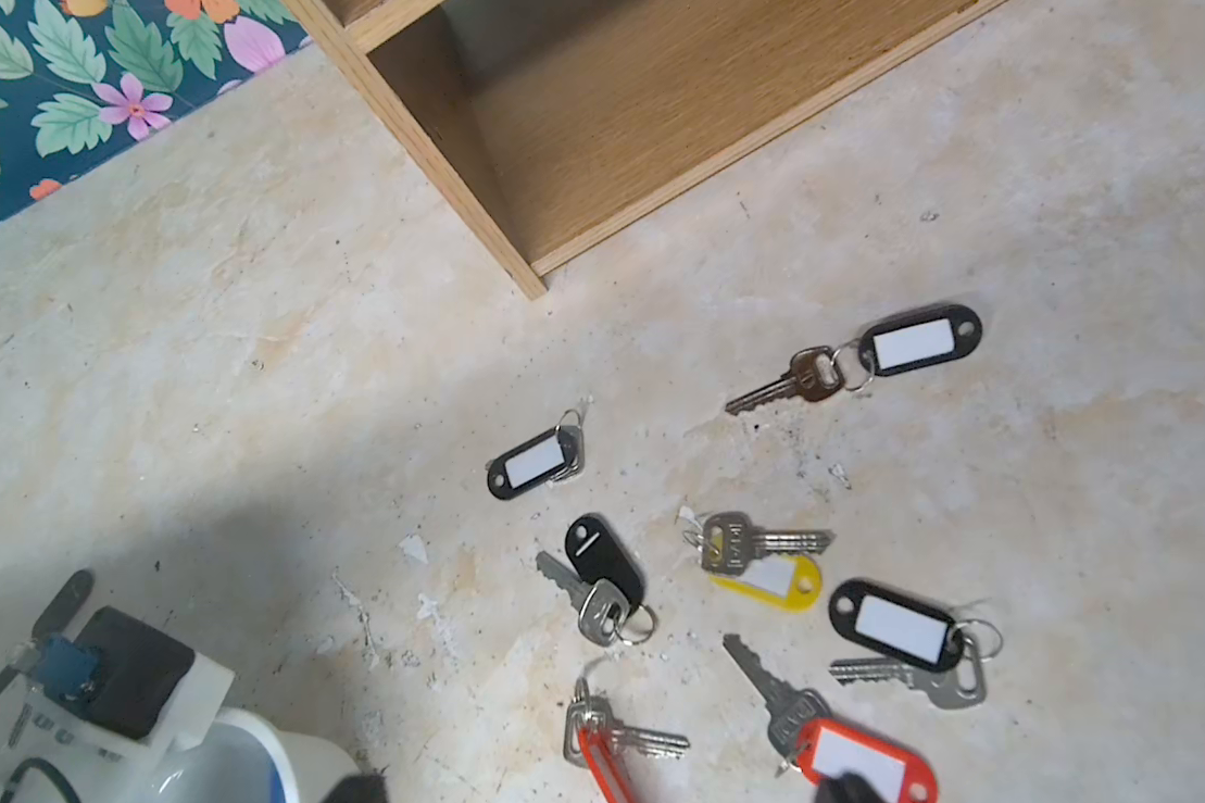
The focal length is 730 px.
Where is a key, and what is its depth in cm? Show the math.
Location: (808, 380)
Endpoints: (726, 404), (839, 366)
Size in pixels = √((839 − 726)² + (404 − 366)²) = 119 px
Real size ≈ 5.1 cm
Distance from the camera = focal length × real size ÷ size in pixels = 730 × 5.1 ÷ 119 = 31.3 cm
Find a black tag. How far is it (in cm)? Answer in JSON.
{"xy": [888, 620], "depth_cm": 27.6}
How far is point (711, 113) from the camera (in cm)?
38.4
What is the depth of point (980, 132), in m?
0.339
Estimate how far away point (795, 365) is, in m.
0.330
